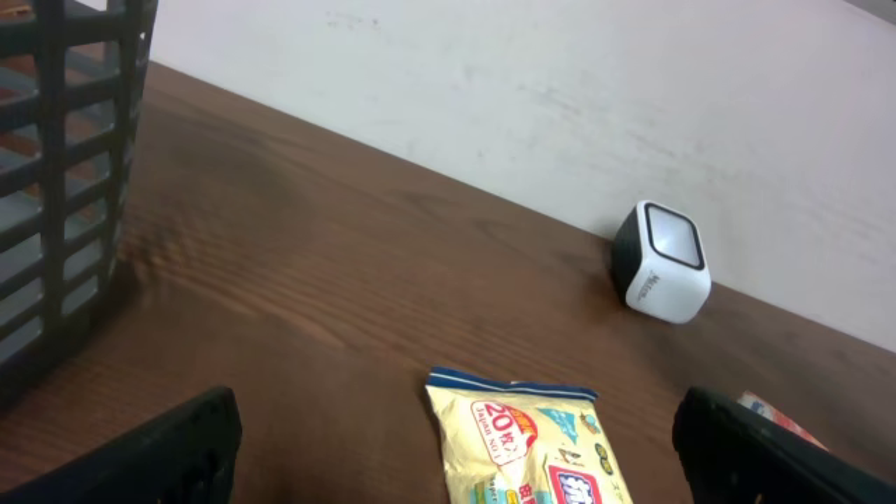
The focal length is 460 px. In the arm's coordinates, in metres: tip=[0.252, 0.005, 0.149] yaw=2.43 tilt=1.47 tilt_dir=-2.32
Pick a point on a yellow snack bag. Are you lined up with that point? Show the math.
Yellow snack bag: at (527, 454)
Spot straight below the gripper: below the picture
Gap right in the picture ≈ 0.095 m
Gap up in the picture ≈ 0.091 m
Picture right, in the arm's axes = (cos(yaw), sin(yaw)) = (cos(2.43), sin(2.43)) = (-0.757, 0.653)
Picture up, in the arm's axes = (-sin(yaw), cos(yaw)) = (-0.653, -0.757)
Move = gap right · picture right + gap up · picture up = 0.095 · (-0.757, 0.653) + 0.091 · (-0.653, -0.757) = (-0.131, -0.007) m
New position = tip + move = (0.252, 0.005) + (-0.131, -0.007) = (0.121, -0.002) m
Length of the move = √((-0.131)² + (-0.007)²) = 0.131 m
Lined up (within 0.02 m)? 0.131 ≥ 0.02, so no
